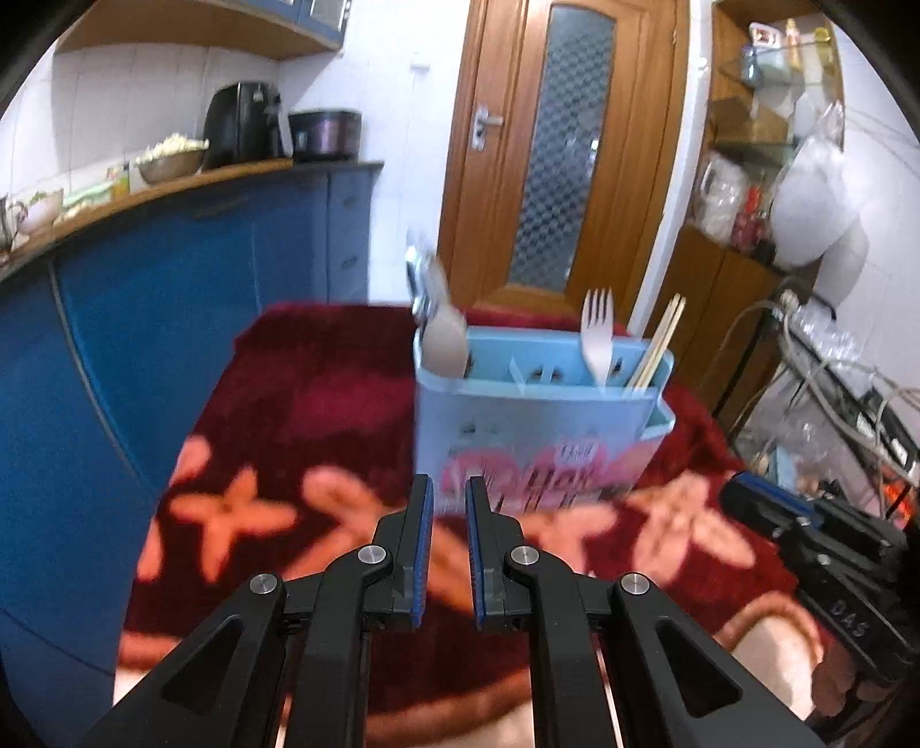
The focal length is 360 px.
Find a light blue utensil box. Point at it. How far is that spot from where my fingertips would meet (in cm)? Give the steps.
Where the fingertips would meet: pixel (451, 486), depth ≈ 13.1 cm
Light blue utensil box: pixel (528, 422), depth ≈ 19.3 cm
Forward = object depth - fingertip depth = 19.3 - 13.1 = 6.2 cm
Right of the fingertips ≈ 4.2 cm
Down from the fingertips ≈ -1.9 cm
Total distance = √(forward² + right² + down²) = √(6.2² + 4.2² + (-1.9)²) = 7.7 cm
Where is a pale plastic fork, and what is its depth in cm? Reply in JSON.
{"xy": [598, 302], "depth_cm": 22.7}
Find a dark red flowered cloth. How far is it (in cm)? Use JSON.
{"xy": [295, 458], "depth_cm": 26.8}
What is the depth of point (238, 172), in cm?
48.7
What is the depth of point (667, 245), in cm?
114.9
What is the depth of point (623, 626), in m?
0.055
